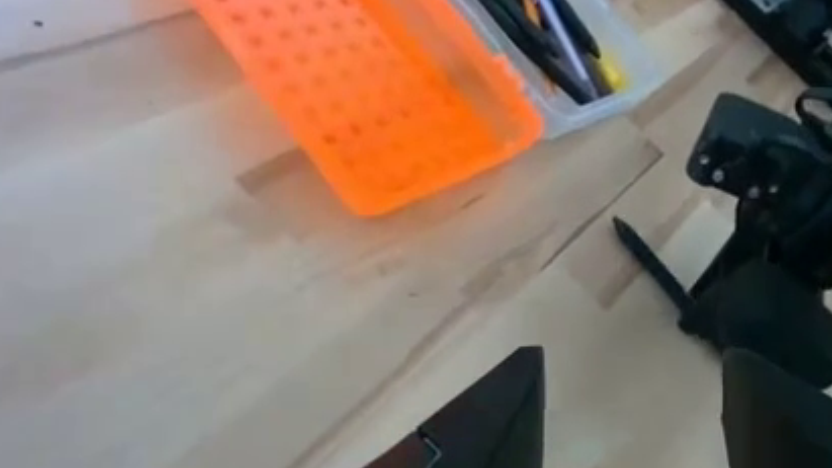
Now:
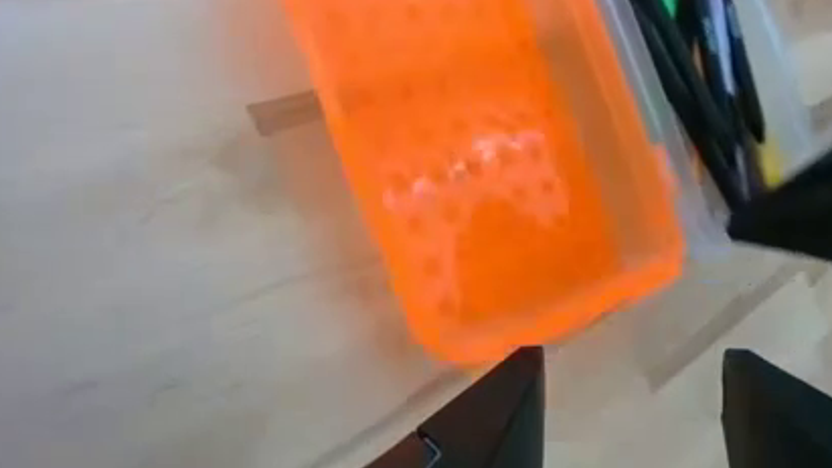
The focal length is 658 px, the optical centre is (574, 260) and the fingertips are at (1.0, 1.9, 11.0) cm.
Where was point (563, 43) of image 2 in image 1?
[409, 10]
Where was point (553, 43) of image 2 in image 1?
[402, 12]
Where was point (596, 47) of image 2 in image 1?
[434, 5]
